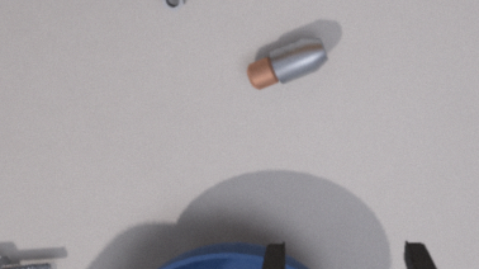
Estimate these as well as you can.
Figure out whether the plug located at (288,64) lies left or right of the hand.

Left

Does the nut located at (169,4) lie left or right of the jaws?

Left

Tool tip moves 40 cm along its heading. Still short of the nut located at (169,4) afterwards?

No

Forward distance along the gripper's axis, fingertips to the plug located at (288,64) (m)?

Roughly 0.151 m

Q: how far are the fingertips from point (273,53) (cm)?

Roughly 15.8 cm

